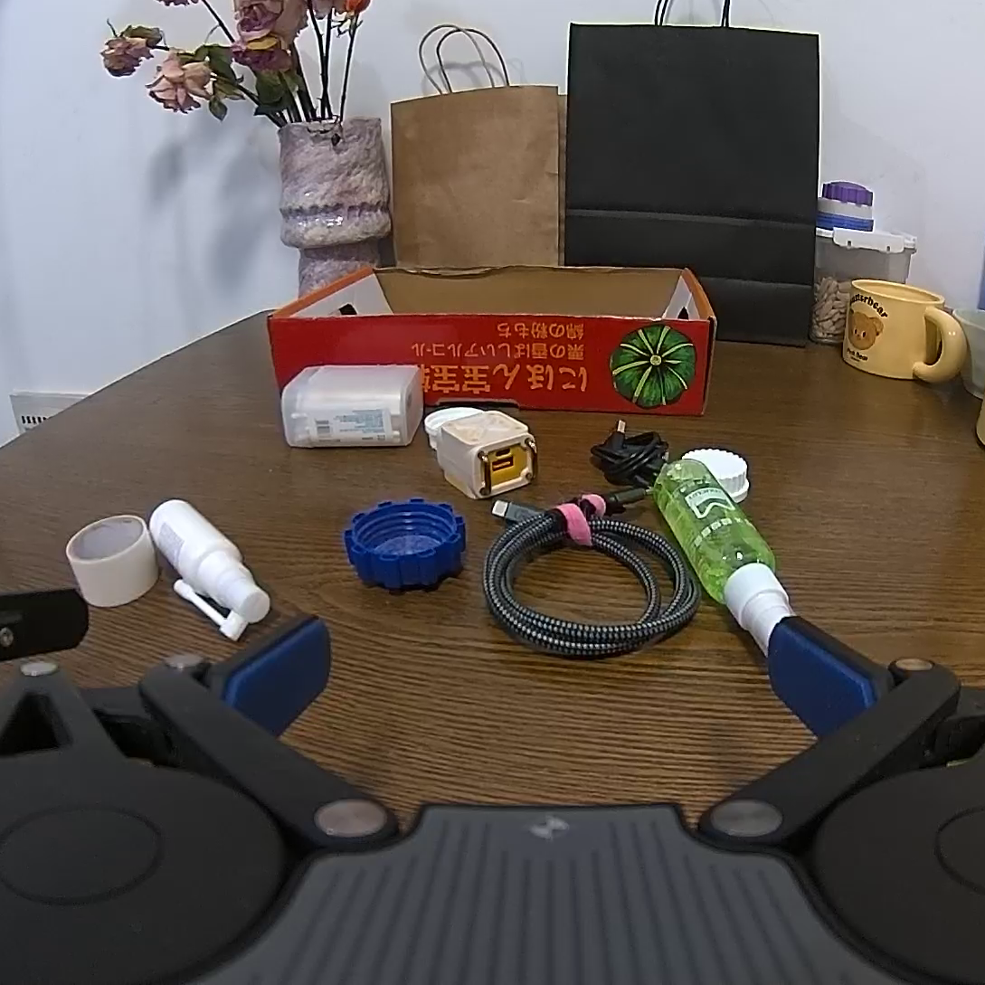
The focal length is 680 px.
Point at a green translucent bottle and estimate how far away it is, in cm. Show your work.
Pixel: (728, 554)
Endpoints: (695, 572), (753, 528)
Apparent size = √((753 − 695)² + (572 − 528)²) = 73 px
Physical size ≈ 3.1 cm
Depth = focal length × physical size ÷ apparent size = 680 × 3.1 ÷ 73 = 28.9 cm
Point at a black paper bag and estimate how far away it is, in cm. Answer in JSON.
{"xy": [693, 129], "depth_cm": 59.0}
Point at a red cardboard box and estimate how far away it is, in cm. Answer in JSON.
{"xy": [537, 337], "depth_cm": 45.4}
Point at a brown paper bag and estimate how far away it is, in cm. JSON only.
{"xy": [477, 157], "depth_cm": 68.7}
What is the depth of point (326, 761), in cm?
19.7
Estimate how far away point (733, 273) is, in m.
0.637
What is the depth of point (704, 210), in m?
0.619
